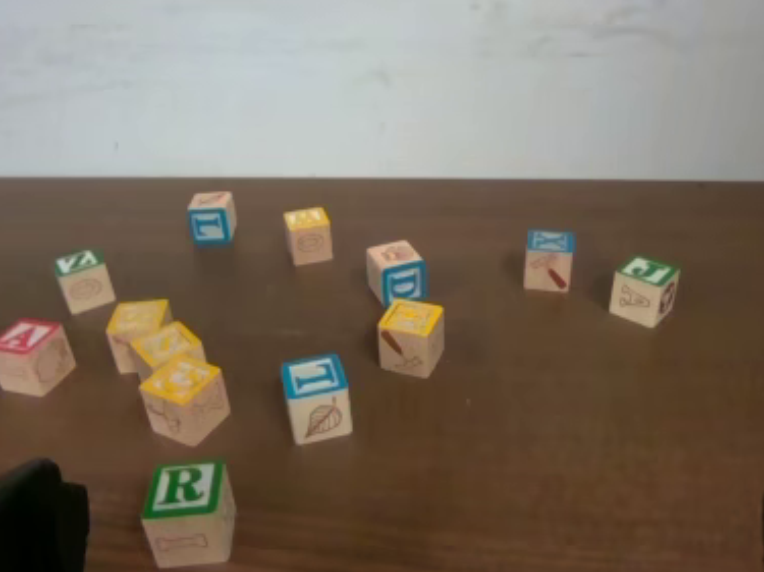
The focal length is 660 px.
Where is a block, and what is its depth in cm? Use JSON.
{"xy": [190, 513], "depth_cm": 26.7}
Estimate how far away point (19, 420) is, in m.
0.360
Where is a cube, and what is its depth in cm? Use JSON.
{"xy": [644, 294], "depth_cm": 41.4}
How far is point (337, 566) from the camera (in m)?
0.276
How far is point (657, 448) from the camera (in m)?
0.327
